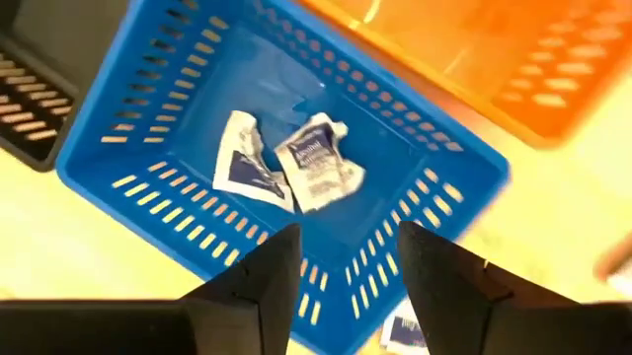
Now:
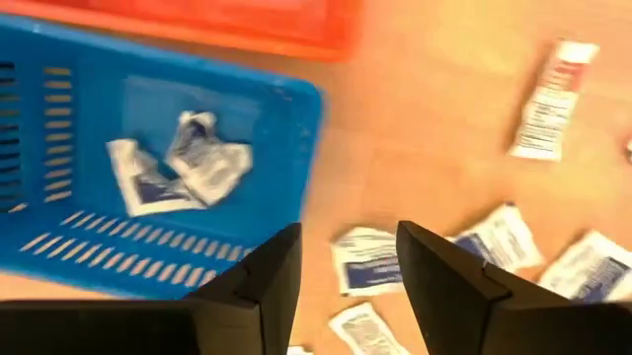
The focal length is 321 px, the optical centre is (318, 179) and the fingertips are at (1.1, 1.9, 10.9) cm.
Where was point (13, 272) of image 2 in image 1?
[95, 202]
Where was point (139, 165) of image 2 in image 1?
[252, 144]
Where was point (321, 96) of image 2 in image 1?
[507, 173]
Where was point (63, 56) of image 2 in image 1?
[229, 11]
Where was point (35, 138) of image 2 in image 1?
[169, 78]
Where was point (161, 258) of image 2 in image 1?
[225, 239]
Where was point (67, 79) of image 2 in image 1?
[219, 32]
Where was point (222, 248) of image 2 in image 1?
[303, 264]
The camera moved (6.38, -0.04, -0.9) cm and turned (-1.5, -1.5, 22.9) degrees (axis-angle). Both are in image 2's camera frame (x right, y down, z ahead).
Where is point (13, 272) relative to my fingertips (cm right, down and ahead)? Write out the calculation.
In image 1: (95, 202)
Lens distortion: small
With the camera's turn undone = (95, 202) rotated by (1.5, 1.5, -22.9) degrees = (132, 275)
Shift in x = 132 − 13 = 119 px
Pixels from centre = 132 − 318 = -186 px
Depth = (focal length × move right − pixels from centre × move ahead) / shift = (321 × 6.38 − (-186) × (-0.9)) / 119 = (2047.98 − 167.4) / 119 = 1880.58 / 119 = 15.8 cm
Right of the camera ≈ -15.2 cm
Down from the camera ≈ 4.7 cm
From the fingertips = (right, down, depth) − fingertips = (-15.2, 4.7, 15.8) − (1.1, 1.9, 10.9) = (-16.3, 2.8, 4.9) cm
Between the fingers? no
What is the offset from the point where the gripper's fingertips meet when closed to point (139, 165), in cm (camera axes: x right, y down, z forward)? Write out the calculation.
In image 1: (252, 144)
Lens distortion: small
With the camera's turn undone = (252, 144) rotated by (1.5, 1.5, -22.9) degrees = (250, 163)
Shift in x = 250 − 139 = 111 px
Pixels from centre = 250 − 318 = -68 px
Depth = (focal length × move right − pixels from centre × move ahead) / shift = (321 × 6.38 − (-68) × (-0.9)) / 111 = (2047.98 − 61.2) / 111 = 1986.78 / 111 = 17.9 cm
Right of the camera = (x − centre x) × depth / focal length = (139 − 318) × 17.9 / 321 = -10.0 cm
Down from the camera = (y − centre y) × depth / focal length = (165 − 179) × 17.9 / 321 = -0.8 cm
From the fingertips = (right, down, depth) − fingertips = (-10.0, -0.8, 17.9) − (1.1, 1.9, 10.9) = (-11.1, -2.7, 7.0) cm
Between the fingers? no
